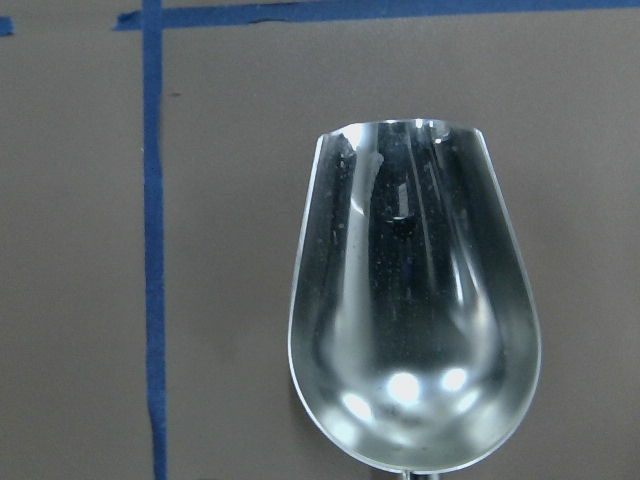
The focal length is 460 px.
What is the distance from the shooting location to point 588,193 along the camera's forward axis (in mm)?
219

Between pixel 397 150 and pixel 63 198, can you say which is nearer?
pixel 397 150

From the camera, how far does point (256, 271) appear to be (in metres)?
0.229

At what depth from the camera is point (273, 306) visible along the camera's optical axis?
8.99 inches

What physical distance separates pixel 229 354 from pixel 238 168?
0.092 m

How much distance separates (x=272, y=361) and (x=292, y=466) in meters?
0.053

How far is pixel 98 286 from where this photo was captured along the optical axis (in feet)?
0.765

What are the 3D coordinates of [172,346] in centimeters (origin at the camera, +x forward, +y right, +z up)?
(23.1, -7.4, -5.4)

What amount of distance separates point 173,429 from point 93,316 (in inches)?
2.75

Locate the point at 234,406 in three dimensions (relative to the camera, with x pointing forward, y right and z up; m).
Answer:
(0.230, -0.043, -0.084)

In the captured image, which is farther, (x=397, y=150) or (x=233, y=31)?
(x=233, y=31)

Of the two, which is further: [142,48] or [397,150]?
[142,48]

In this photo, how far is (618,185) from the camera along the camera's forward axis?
21.9 centimetres

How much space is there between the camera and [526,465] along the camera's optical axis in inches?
8.75

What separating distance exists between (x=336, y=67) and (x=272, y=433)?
0.183m

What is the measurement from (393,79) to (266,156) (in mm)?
72

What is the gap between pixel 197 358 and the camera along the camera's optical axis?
0.757 ft

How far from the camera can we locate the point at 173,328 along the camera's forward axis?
231 millimetres

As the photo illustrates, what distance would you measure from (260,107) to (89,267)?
0.118m

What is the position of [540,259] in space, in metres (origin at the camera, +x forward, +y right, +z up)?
(0.221, 0.105, -0.010)

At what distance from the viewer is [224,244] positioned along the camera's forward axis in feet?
0.753
